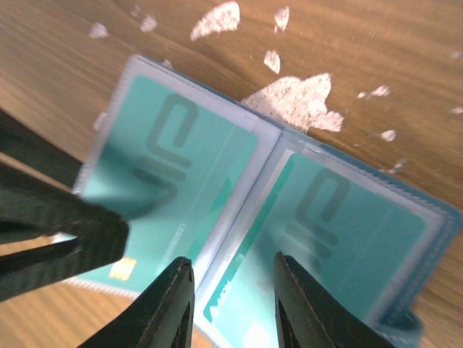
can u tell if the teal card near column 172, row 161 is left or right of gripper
left

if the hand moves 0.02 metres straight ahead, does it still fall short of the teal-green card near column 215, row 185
yes

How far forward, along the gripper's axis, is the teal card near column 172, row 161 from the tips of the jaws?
about 4.0 centimetres

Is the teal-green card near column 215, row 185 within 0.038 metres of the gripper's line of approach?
yes

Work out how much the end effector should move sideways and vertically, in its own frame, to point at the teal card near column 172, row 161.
2.6 centimetres to the left; 2.4 centimetres up

